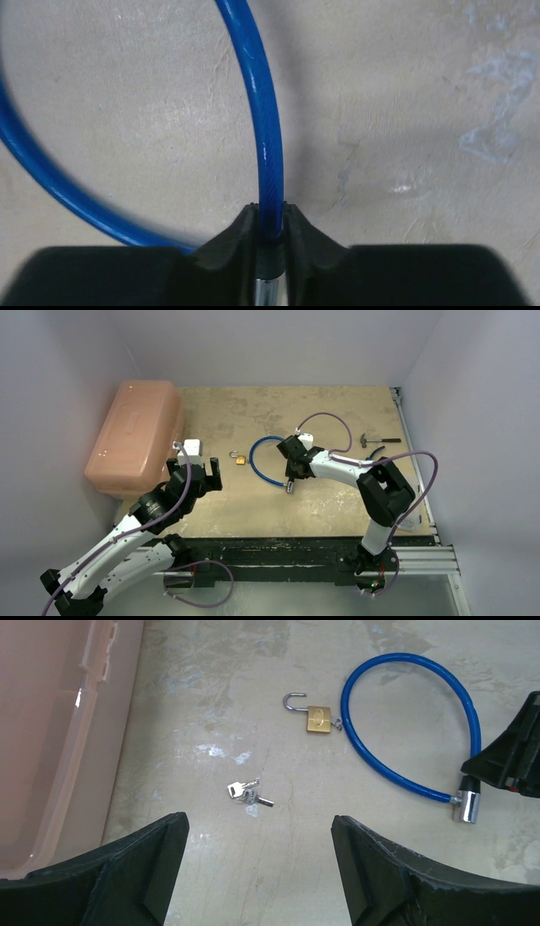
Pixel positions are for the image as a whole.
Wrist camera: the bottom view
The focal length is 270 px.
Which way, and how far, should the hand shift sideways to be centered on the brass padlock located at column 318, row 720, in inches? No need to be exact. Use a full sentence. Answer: For the fingers to line up with the brass padlock located at column 318, row 720, the hand should shift 3 inches right.
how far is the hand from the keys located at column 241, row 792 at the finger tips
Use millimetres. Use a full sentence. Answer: Right now, the keys located at column 241, row 792 is 203 millimetres from the gripper tips.
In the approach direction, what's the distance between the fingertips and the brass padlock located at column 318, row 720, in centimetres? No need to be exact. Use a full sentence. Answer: In the gripper's forward direction, the gap from the tips to the brass padlock located at column 318, row 720 measures 22 centimetres.
